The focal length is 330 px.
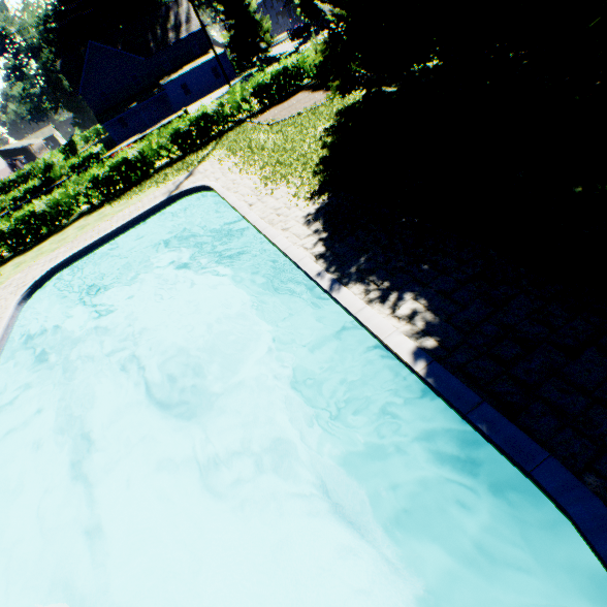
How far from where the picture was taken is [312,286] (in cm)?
828

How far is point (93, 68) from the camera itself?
4494cm

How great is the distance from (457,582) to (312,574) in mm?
2202

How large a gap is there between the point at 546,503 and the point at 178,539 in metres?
6.58

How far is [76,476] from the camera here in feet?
30.2

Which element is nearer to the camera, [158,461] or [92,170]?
[158,461]

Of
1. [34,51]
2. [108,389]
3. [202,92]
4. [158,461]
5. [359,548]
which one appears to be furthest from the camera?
[34,51]

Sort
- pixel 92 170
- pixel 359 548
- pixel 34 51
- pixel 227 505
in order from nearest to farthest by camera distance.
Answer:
pixel 359 548
pixel 227 505
pixel 92 170
pixel 34 51

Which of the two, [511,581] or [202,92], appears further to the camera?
[202,92]

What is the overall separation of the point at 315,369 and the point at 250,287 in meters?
5.51

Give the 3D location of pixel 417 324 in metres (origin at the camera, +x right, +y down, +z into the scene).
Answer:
(1.86, 0.34, 5.41)

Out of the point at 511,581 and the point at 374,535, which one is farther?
the point at 374,535

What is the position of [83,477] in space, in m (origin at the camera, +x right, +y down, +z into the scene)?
(-6.06, 4.78, 9.07)

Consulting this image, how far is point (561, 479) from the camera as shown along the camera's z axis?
11.0 ft

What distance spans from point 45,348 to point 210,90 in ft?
155

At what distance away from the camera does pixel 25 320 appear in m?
14.0

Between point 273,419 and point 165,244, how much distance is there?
13.2 m

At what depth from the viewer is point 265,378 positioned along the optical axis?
9015 mm

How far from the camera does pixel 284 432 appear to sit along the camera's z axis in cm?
755

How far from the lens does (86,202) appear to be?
21658 mm

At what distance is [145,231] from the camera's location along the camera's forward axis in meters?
16.9

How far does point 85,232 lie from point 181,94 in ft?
127

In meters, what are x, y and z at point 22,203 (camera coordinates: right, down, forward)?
(-28.17, -9.99, 32.81)
